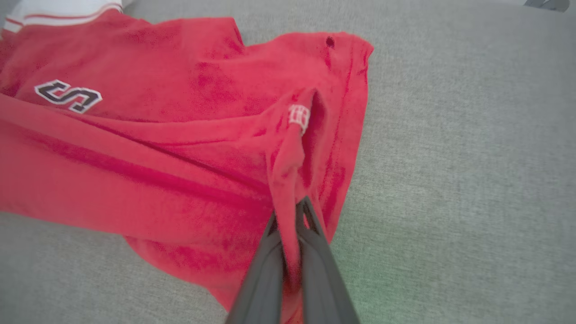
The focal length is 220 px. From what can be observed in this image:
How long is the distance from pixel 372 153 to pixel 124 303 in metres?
0.196

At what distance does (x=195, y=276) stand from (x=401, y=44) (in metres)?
0.238

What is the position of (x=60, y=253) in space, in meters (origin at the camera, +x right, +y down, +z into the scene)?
(-0.168, 0.067, 0.158)

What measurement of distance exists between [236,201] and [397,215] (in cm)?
10.3

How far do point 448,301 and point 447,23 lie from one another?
0.230 m

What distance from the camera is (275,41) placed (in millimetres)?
166

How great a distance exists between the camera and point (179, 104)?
0.553 feet

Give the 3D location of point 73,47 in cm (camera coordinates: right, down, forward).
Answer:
(-19.8, -10.6, 19.7)

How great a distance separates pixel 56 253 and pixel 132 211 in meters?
0.083

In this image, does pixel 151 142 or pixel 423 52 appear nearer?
pixel 151 142

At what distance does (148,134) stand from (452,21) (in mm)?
277

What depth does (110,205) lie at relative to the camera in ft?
0.469

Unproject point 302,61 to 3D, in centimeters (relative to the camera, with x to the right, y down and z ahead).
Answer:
(1.0, -7.2, 16.0)

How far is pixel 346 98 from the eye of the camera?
0.158 m

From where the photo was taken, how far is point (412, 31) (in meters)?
0.199

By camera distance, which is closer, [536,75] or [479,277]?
[479,277]

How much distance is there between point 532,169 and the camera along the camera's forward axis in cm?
14.9

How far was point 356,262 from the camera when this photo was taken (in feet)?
0.456

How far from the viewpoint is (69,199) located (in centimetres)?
14.7

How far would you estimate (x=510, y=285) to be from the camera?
128mm

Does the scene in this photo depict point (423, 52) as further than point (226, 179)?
Yes
